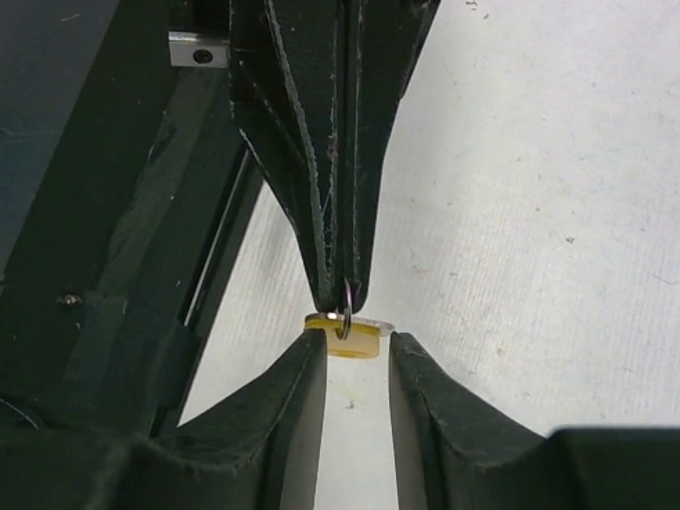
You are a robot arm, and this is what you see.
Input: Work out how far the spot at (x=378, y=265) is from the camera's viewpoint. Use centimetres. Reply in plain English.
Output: Judging by eye, the spot at (x=378, y=265) is 37.9 cm from the camera.
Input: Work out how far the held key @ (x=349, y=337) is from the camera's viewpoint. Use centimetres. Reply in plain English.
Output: Judging by eye, the held key @ (x=349, y=337) is 15.3 cm from the camera.
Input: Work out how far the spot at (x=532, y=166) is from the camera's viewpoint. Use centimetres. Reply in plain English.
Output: Judging by eye, the spot at (x=532, y=166) is 38.9 cm from the camera.
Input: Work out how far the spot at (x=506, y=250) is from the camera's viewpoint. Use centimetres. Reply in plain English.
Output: Judging by eye, the spot at (x=506, y=250) is 37.5 cm from the camera.
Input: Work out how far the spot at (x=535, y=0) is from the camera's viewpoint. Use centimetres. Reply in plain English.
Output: Judging by eye, the spot at (x=535, y=0) is 42.1 cm from the camera.
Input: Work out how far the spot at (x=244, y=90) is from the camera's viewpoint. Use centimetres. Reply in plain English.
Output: Judging by eye, the spot at (x=244, y=90) is 17.2 cm from the camera.
